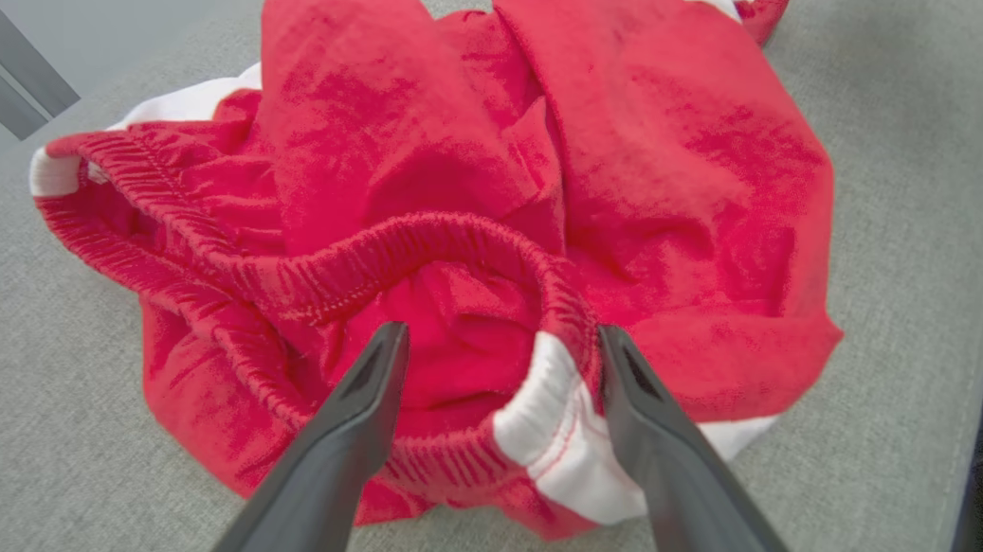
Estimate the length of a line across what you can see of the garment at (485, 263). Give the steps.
Actual span ≈ 23.8 cm
Endpoints: (87, 263), (827, 263)
Apparent span = 827 − 87 = 740 px
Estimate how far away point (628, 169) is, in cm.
13.9
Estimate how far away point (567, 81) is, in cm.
14.6
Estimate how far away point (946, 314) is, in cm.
14.7
